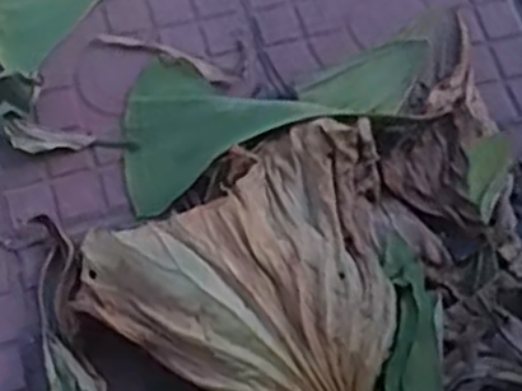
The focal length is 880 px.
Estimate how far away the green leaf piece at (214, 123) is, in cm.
89.5
